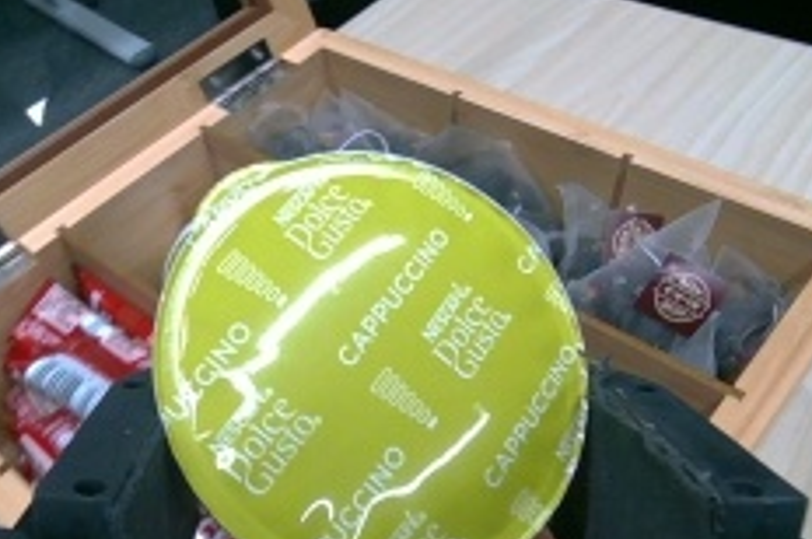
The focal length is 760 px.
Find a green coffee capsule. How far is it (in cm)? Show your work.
Location: (372, 376)
Edges: (152, 376), (586, 376)
Size in the image = 586 − 152 = 434 px
True size ≈ 5.0 cm
Distance = focal length × true size / size in the image = 760 × 5.0 / 434 = 8.8 cm
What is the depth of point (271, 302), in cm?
8.4
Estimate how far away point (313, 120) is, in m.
0.32
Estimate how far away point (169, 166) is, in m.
0.29
